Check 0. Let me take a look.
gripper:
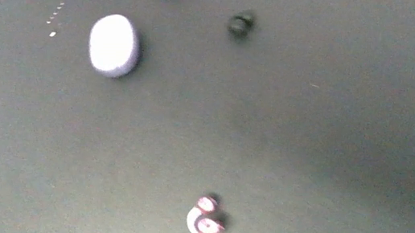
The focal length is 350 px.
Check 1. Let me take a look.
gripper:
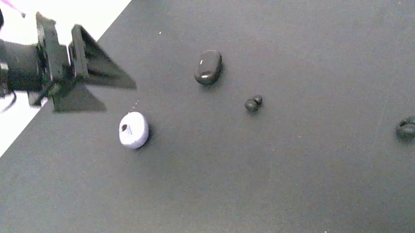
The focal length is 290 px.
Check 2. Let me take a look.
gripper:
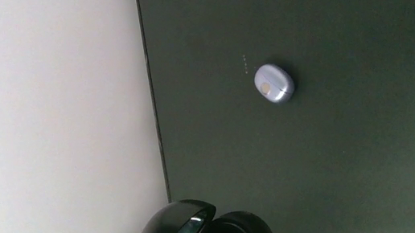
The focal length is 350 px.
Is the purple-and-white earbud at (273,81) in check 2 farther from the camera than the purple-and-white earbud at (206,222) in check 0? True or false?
true

